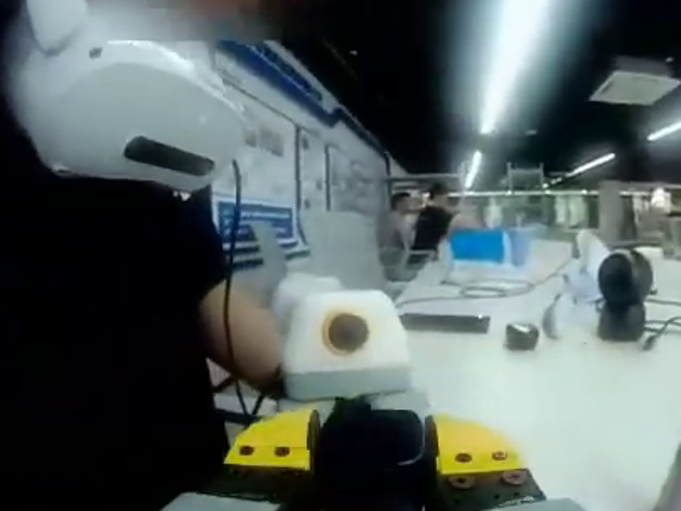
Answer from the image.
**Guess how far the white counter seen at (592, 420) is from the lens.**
23.8 centimeters.

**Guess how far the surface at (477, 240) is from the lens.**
134.1 centimeters.

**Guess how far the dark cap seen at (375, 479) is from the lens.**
7.5 centimeters.

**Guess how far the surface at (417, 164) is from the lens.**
563.8 centimeters.

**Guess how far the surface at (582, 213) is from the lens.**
431.4 centimeters.

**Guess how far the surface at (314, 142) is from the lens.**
322.6 centimeters.

